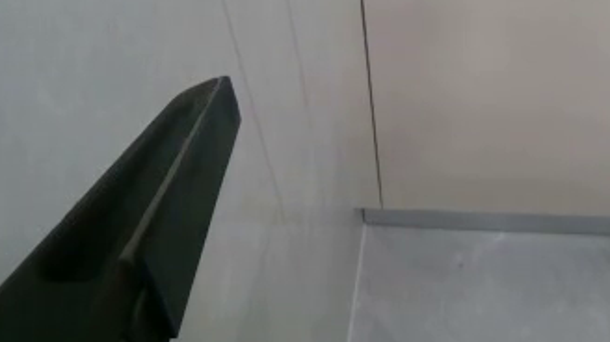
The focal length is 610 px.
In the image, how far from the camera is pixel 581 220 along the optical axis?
2.593 ft

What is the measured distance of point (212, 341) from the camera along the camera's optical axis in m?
0.327

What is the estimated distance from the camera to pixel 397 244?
2.757 feet

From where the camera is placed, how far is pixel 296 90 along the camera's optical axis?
0.436 metres

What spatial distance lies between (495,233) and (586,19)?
0.401 m

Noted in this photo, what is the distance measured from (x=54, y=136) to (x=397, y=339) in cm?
63.3

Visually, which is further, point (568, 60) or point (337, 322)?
point (337, 322)

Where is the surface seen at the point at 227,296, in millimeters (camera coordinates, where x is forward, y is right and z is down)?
(344, -39, 66)

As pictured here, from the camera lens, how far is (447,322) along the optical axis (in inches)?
29.80

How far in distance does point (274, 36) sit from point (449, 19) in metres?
0.217

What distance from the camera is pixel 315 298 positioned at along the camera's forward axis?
0.563m

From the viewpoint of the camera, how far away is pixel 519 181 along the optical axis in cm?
67.5

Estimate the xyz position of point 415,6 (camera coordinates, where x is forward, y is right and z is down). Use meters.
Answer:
(0.522, 0.098, -0.146)

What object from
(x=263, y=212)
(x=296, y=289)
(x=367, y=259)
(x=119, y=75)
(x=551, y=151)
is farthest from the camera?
(x=367, y=259)

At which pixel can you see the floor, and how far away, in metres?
[532,318], 0.741 metres

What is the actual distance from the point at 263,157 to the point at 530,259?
546mm

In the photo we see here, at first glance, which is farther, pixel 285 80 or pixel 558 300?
pixel 558 300

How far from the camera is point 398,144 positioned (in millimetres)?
662
